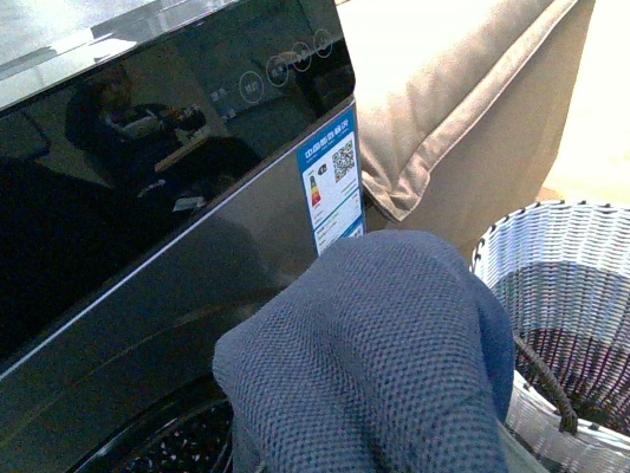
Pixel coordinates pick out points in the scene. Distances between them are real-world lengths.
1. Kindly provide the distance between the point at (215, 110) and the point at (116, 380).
16.1 cm
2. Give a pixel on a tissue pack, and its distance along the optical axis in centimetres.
tissue pack not visible
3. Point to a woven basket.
(610, 269)
